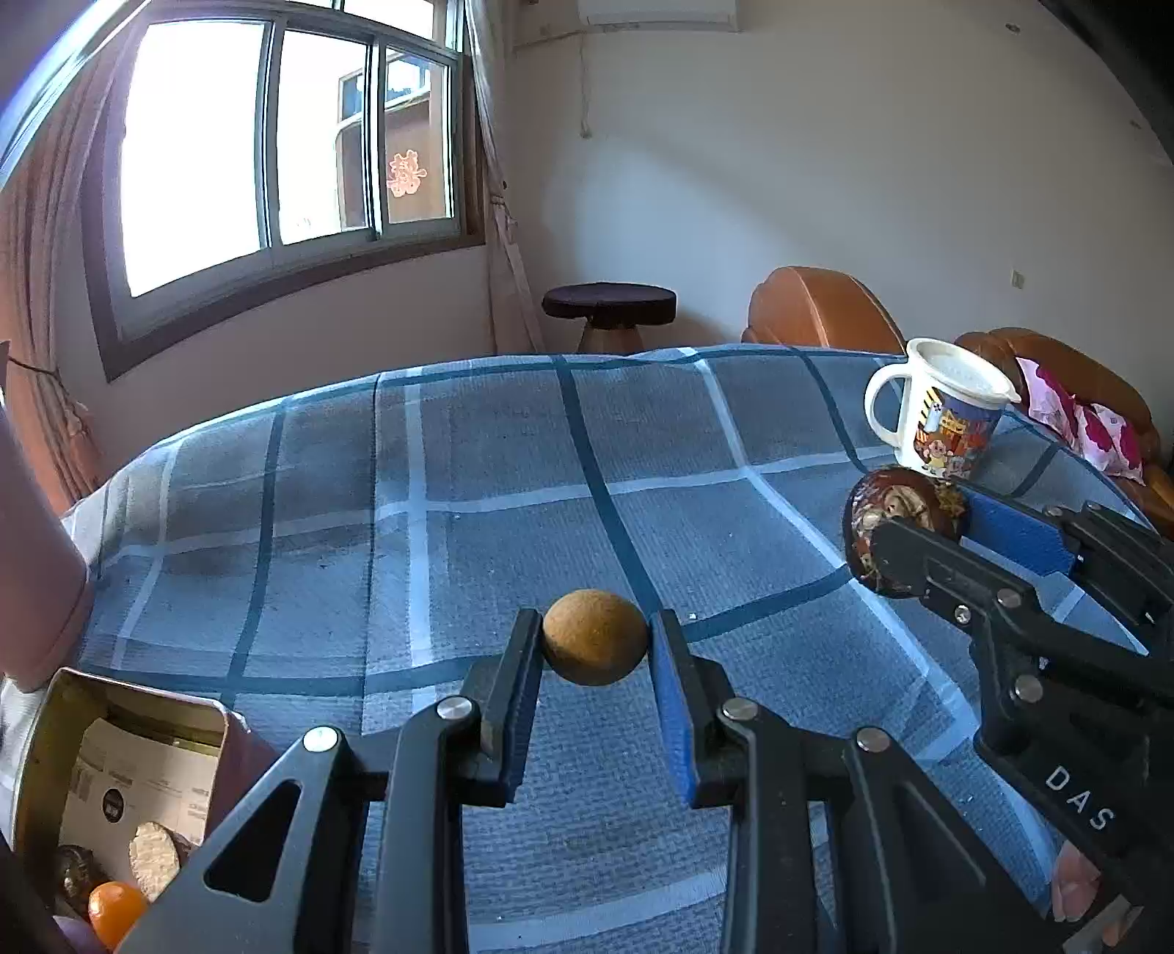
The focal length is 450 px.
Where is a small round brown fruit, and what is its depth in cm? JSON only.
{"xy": [593, 634], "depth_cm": 10.5}
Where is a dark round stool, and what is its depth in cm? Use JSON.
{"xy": [613, 310], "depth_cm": 183.4}
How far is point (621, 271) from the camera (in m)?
2.213
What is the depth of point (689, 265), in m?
2.104
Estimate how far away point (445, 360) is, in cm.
189.5
